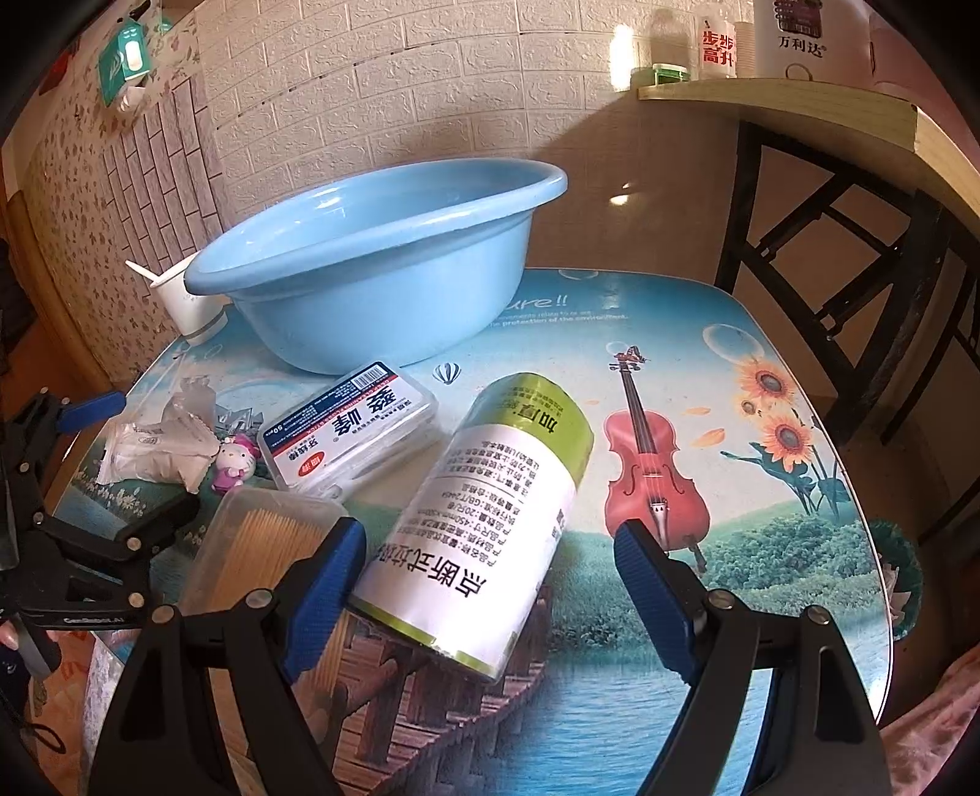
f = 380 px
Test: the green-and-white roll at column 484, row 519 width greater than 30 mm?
Yes
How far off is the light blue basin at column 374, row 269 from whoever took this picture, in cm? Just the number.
14.1
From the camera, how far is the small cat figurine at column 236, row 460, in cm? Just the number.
15.4
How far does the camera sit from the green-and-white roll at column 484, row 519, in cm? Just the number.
9.3
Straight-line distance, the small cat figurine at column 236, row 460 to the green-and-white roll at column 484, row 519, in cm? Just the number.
13.8
